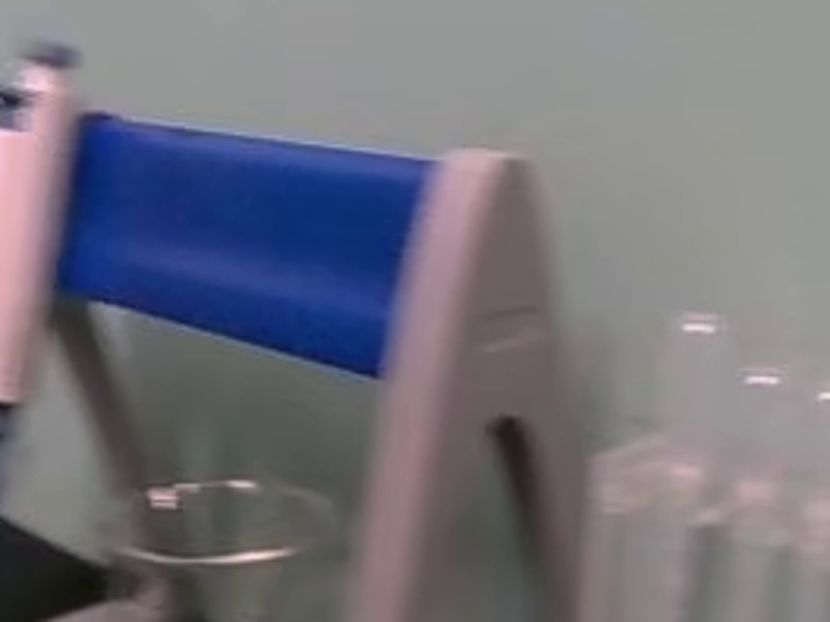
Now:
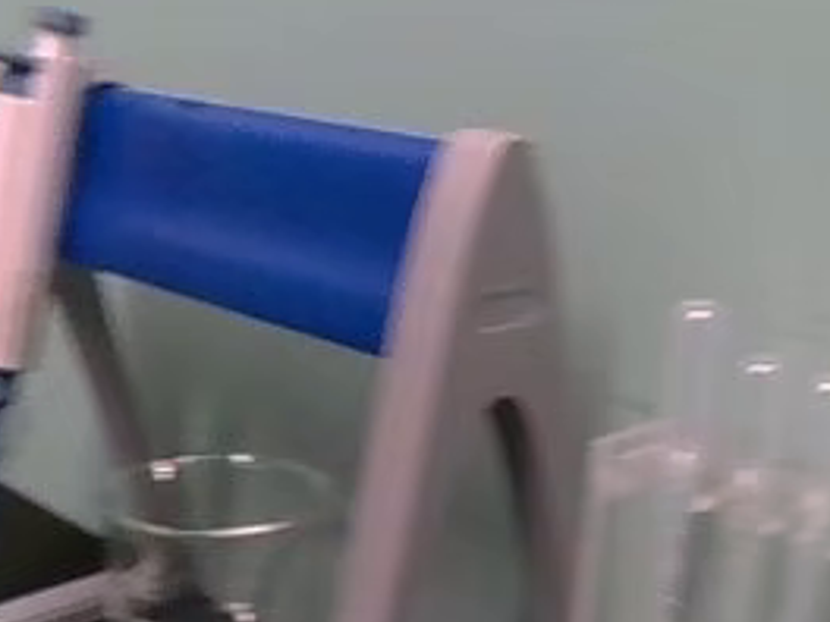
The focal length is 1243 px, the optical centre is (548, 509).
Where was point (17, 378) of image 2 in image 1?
[15, 411]
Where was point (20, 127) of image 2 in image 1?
[12, 159]
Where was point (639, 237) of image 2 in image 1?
[635, 252]
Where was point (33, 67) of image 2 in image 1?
[22, 99]
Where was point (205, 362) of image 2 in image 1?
[203, 390]
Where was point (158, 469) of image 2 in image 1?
[159, 497]
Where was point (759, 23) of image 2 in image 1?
[749, 36]
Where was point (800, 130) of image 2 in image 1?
[793, 141]
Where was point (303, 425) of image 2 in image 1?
[302, 450]
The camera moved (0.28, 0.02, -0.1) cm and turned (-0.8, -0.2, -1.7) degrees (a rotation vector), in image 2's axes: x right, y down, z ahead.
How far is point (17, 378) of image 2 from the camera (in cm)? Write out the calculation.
In image 1: (15, 411)
Lens distortion: small
Corrected for the turn = (15, 411) rotated by (0.8, 0.2, 1.7) degrees = (23, 378)
Parallax in x = 23 - 17 = 6 px, too small to triangulate
Estimated depth ≈ 48.2 cm
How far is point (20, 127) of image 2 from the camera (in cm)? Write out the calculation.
In image 1: (12, 159)
Lens distortion: small
Corrected for the turn = (12, 159) rotated by (0.8, 0.2, 1.7) degrees = (26, 125)
Parallax in x = 26 - 20 = 6 px, too small to triangulate
Estimated depth ≈ 45.9 cm
